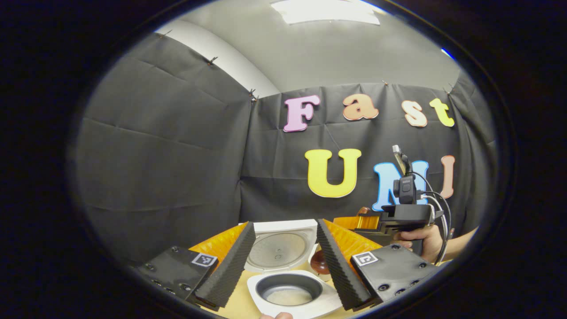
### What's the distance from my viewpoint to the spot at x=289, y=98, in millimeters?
Depth: 1149 mm.

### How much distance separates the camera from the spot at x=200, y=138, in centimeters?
Maybe 75.4 cm.

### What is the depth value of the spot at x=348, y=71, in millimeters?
The camera is 1791 mm from the spot at x=348, y=71.

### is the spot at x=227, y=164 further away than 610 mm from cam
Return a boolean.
True

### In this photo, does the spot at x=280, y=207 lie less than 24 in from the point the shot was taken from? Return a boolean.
False

